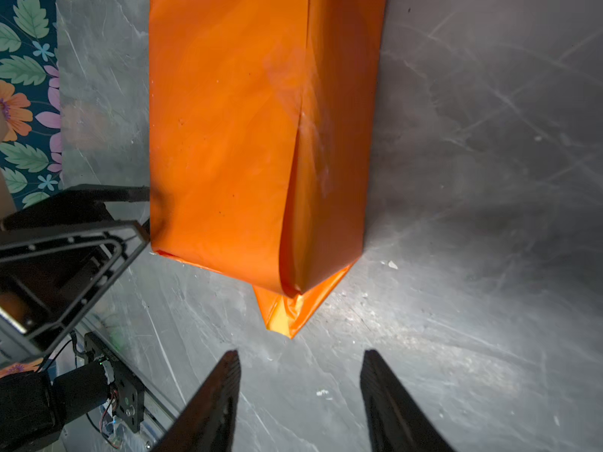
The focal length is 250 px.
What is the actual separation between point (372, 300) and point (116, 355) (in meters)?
0.456

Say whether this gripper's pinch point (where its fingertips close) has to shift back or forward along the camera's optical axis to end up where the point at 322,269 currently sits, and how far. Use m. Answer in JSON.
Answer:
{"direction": "forward", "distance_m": 0.035}

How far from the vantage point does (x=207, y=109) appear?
138 mm

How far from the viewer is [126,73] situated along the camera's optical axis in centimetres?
33.5

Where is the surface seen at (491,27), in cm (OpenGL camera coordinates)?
(9.7, 9.5, -12.6)

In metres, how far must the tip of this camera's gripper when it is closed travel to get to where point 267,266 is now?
0.041

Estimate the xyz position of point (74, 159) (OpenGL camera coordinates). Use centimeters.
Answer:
(-42.9, 11.8, -46.8)

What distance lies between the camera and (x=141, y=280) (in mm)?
355

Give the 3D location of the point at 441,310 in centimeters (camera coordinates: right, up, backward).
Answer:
(8.2, -4.7, -15.0)

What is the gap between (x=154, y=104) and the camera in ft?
0.540

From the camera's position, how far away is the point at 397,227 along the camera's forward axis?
0.525 ft

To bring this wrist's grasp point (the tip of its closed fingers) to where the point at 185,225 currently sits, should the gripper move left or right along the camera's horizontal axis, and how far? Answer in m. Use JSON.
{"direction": "left", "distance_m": 0.068}

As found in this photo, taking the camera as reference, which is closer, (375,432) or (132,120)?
(375,432)

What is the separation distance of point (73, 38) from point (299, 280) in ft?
1.984

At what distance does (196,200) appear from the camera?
0.145 meters

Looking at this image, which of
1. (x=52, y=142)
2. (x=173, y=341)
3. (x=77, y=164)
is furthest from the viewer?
(x=52, y=142)

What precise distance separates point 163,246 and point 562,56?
0.230 meters

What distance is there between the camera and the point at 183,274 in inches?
11.64

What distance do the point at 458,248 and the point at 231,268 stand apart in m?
0.125

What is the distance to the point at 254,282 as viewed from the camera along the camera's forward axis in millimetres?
128

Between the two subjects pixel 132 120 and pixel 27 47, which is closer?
pixel 132 120

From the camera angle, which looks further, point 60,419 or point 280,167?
point 60,419

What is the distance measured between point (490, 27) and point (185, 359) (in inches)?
15.23

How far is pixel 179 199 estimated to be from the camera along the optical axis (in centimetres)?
15.4

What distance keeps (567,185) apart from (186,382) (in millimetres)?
379

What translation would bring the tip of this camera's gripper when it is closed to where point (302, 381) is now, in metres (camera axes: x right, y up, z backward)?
(0.003, -0.073, -0.117)

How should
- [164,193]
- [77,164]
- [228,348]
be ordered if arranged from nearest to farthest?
[164,193] < [228,348] < [77,164]
